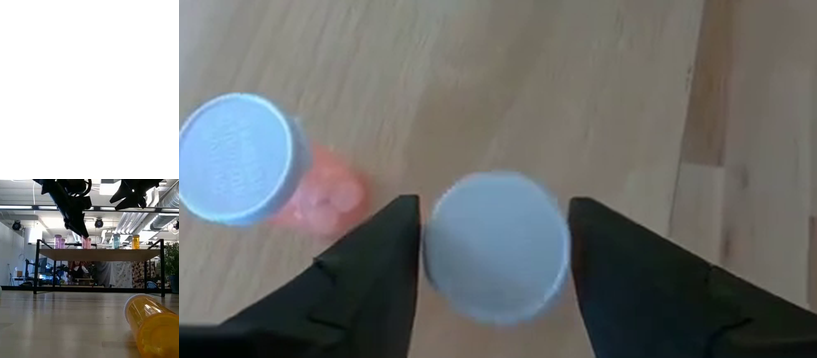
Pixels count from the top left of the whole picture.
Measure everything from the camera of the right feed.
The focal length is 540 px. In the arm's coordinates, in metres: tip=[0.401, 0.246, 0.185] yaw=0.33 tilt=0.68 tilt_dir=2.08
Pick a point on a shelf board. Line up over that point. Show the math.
Shelf board: pixel (584, 76)
Spot straight below the gripper: (504, 222)
Gap right in the image ≈ 0.023 m
Gap up in the image ≈ 0.052 m
Image right, in the arm's axes = (cos(yaw), sin(yaw)) = (cos(0.33), sin(0.33)) = (0.946, 0.324)
Image up, in the arm's axes = (-sin(yaw), cos(yaw)) = (-0.324, 0.946)
Move = gap right × image right + gap up × image up = 0.023 × (0.946, 0.324) + 0.052 × (-0.324, 0.946) = (0.005, 0.057) m
Goal = tip + move = (0.401, 0.246) + (0.005, 0.057) = (0.406, 0.303) m
Length of the move = √(0.005² + 0.057²) = 0.057 m
Lined up before moving (within 0.02 m)? 0.057 ≥ 0.02, so no
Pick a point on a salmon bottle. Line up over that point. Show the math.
Salmon bottle: pixel (232, 160)
Spot straight below the gripper: (504, 222)
Gap right in the image ≈ -0.053 m
Gap up in the image ≈ 0.012 m
Image right, in the arm's axes = (cos(yaw), sin(yaw)) = (cos(0.33), sin(0.33)) = (0.946, 0.324)
Image up, in the arm's axes = (-sin(yaw), cos(yaw)) = (-0.324, 0.946)
Move = gap right × image right + gap up × image up = -0.053 × (0.946, 0.324) + 0.012 × (-0.324, 0.946) = (-0.054, -0.006) m
Goal = tip + move = (0.401, 0.246) + (-0.054, -0.006) = (0.347, 0.240) m
Length of the move = √((-0.054)² + (-0.006)²) = 0.054 m
Lined up before moving (within 0.02 m)? 0.054 ≥ 0.02, so no
